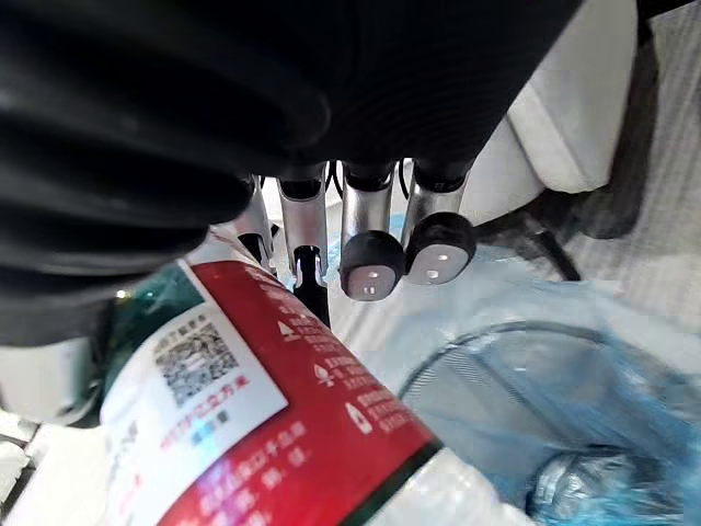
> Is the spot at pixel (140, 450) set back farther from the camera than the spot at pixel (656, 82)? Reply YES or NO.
NO.
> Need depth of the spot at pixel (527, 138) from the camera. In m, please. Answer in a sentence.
The camera is separated from the spot at pixel (527, 138) by 0.344 m.
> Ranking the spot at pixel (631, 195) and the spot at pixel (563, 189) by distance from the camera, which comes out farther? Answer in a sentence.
Of the spot at pixel (631, 195) and the spot at pixel (563, 189), the one farther from the camera is the spot at pixel (631, 195).
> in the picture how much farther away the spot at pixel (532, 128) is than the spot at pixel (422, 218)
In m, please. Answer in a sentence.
The depth gap between the spot at pixel (422, 218) and the farther spot at pixel (532, 128) is 0.218 m.
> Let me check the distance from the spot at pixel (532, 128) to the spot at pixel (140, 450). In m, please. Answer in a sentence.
The Euclidean distance from the spot at pixel (532, 128) to the spot at pixel (140, 450) measures 0.402 m.
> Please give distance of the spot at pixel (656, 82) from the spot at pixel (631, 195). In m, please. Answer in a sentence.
In the real scene, the spot at pixel (656, 82) and the spot at pixel (631, 195) are separated by 0.238 m, point to point.
